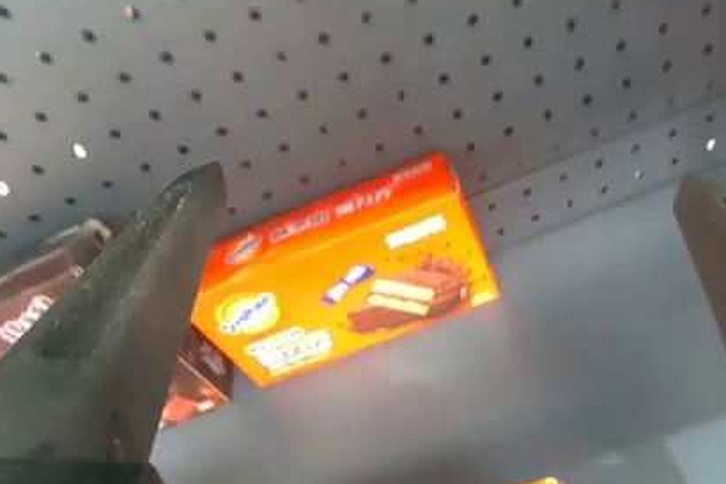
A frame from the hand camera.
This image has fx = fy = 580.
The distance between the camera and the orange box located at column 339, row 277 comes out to 334 mm.
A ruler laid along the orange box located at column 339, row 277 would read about 171 mm.
